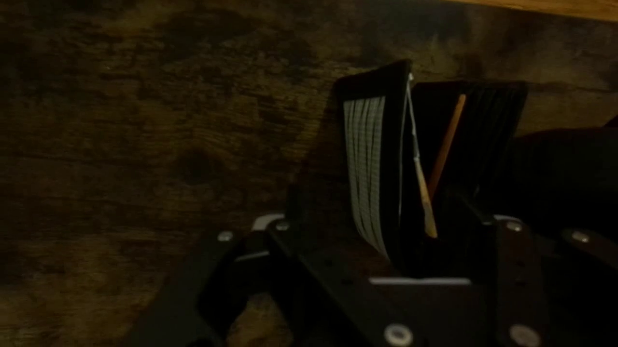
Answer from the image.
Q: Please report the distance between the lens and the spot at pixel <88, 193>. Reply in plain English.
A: 244 mm or so.
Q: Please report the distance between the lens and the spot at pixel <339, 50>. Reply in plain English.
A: 245 mm or so.
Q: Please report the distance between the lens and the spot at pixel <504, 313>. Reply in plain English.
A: 75 mm or so.
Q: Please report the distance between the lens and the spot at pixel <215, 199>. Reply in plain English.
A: 252 mm or so.
